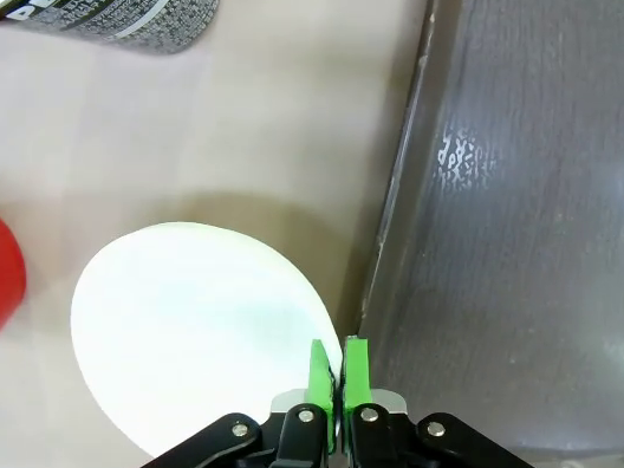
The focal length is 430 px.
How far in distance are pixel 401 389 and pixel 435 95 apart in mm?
142

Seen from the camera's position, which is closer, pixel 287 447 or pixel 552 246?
pixel 287 447

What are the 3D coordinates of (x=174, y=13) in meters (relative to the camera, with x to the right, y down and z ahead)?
(-0.044, -0.070, 0.120)

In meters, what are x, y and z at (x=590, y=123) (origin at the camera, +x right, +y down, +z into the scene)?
(0.126, -0.052, 0.163)

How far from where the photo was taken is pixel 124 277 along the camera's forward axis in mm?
151

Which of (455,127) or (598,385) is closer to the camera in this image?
(455,127)

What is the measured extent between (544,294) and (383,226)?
9.0 centimetres

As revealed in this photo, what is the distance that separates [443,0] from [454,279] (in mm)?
123

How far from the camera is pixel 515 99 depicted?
16.3 centimetres

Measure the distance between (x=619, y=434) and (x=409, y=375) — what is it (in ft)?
0.581

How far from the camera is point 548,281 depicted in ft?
0.611

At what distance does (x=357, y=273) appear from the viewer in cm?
19.0

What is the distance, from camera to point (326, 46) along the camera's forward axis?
16.3cm

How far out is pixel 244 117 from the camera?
0.172 meters

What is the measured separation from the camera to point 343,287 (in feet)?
0.632

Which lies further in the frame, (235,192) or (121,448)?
(121,448)

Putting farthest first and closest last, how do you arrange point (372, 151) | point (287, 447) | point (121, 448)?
point (121, 448), point (372, 151), point (287, 447)

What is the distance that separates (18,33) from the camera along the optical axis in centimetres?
16.0

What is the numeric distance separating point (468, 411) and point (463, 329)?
0.179 feet

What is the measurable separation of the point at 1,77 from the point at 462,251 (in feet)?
0.790

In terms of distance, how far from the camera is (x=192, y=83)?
16.8cm

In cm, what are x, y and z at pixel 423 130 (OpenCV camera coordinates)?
(4.6, -4.3, 17.0)

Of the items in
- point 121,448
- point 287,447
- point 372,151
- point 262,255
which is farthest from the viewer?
point 121,448
